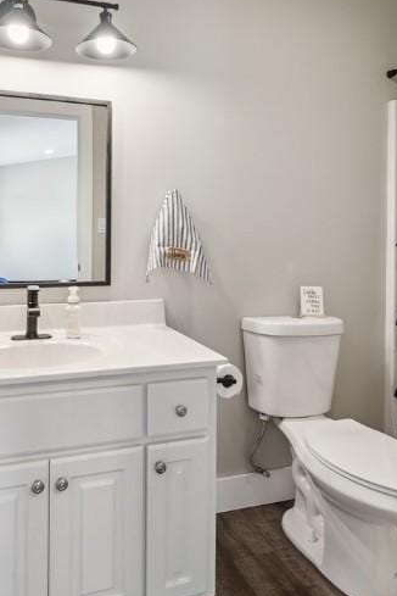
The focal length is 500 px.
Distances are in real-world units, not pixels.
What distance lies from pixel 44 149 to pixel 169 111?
55 cm

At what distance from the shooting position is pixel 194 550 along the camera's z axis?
165 cm

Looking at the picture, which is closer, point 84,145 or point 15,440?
point 15,440

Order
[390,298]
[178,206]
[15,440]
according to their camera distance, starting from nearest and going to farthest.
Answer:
[15,440], [178,206], [390,298]

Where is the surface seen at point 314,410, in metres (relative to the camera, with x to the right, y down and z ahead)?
(0.49, 0.46, 2.26)

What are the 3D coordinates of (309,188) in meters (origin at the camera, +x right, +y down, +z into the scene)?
(0.52, -0.52, 2.37)

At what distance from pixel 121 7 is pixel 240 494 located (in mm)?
2150

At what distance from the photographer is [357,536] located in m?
1.87

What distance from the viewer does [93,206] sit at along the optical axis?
1.93m

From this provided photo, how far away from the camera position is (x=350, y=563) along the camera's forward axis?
1.90 metres

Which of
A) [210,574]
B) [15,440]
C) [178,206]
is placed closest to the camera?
[15,440]

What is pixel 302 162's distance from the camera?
2338 mm

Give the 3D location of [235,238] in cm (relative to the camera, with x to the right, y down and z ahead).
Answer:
(16, -27, 223)

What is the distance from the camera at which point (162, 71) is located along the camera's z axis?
1.99 m

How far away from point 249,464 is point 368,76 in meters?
1.94

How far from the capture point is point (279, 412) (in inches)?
87.3

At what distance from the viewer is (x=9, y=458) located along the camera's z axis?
138 cm

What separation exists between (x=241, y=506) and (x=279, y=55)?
2.04m

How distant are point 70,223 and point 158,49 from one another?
82cm

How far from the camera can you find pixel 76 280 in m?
1.94

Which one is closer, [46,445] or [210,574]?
[46,445]

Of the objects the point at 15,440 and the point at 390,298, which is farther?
the point at 390,298

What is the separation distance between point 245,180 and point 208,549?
1417 millimetres
